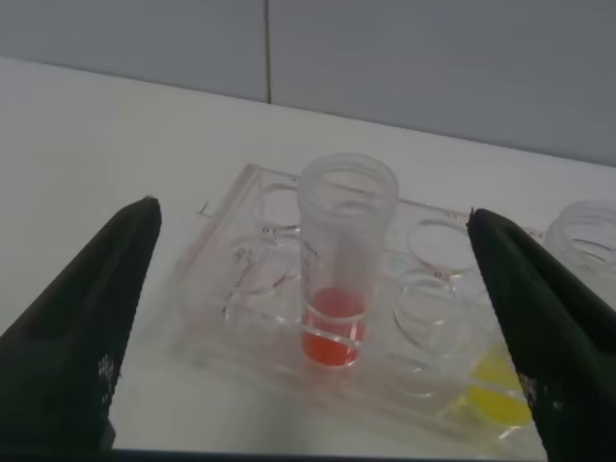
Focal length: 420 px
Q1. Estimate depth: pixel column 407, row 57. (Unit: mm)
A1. 334 mm or so.

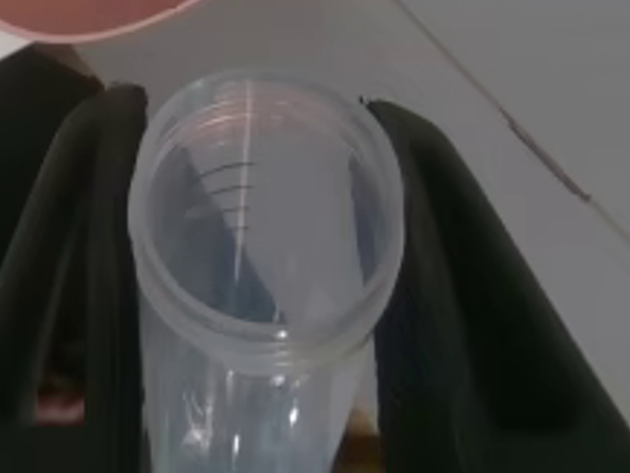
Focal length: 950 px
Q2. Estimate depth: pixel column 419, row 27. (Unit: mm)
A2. 443 mm or so.

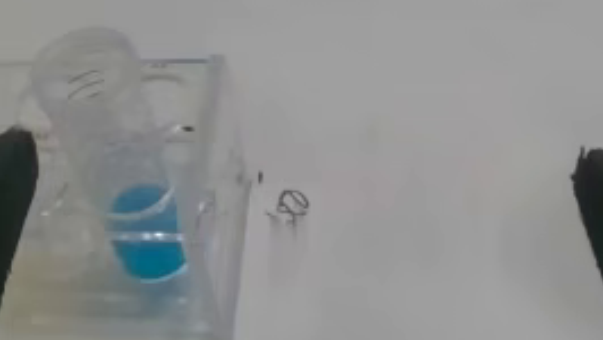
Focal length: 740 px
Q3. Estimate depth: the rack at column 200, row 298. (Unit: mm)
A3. 284 mm or so.

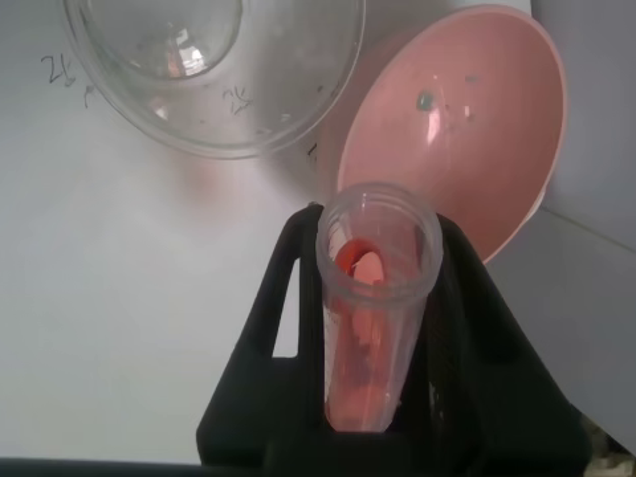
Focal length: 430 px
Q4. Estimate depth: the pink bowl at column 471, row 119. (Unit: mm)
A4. 279 mm or so.

